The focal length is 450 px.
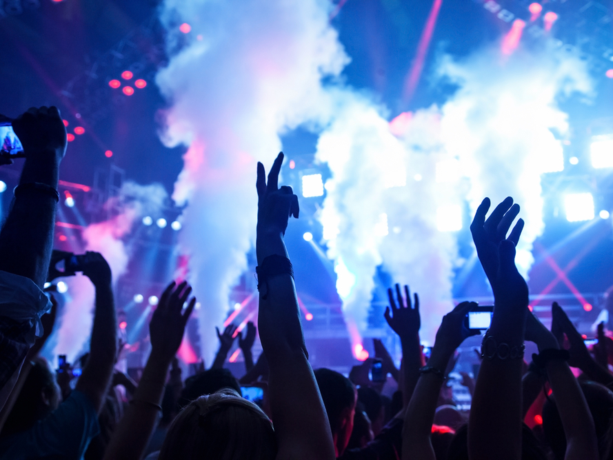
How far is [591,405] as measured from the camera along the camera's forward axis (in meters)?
2.14

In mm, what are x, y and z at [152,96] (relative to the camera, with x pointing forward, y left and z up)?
(18711, 6445, 5579)

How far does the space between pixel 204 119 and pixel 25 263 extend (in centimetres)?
1802

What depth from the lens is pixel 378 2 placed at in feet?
56.2

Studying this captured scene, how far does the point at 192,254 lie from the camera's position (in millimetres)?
20723

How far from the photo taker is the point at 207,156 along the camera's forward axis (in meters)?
19.1

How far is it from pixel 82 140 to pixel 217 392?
19.0 m

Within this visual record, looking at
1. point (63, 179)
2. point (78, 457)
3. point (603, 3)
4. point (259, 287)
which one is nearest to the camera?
point (259, 287)

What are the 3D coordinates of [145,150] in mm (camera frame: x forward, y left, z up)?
(21106, 7597, 3764)

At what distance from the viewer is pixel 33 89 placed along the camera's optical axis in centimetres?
1574

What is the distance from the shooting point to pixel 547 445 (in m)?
2.57

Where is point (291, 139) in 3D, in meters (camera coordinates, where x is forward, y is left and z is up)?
(22.32, 0.76, 4.46)

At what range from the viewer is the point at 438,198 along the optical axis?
19.3 m

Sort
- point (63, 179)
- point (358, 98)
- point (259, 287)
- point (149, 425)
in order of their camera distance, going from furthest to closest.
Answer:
point (358, 98)
point (63, 179)
point (149, 425)
point (259, 287)

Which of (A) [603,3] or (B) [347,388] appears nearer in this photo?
(B) [347,388]

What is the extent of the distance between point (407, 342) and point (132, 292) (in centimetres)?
1987

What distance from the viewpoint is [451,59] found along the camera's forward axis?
18.8 metres

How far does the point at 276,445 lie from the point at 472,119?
63.3 ft

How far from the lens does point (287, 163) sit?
890 inches

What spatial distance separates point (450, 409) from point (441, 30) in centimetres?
1785

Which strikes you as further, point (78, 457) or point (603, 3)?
point (603, 3)

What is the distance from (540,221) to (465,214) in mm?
3187

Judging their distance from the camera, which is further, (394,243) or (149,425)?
(394,243)
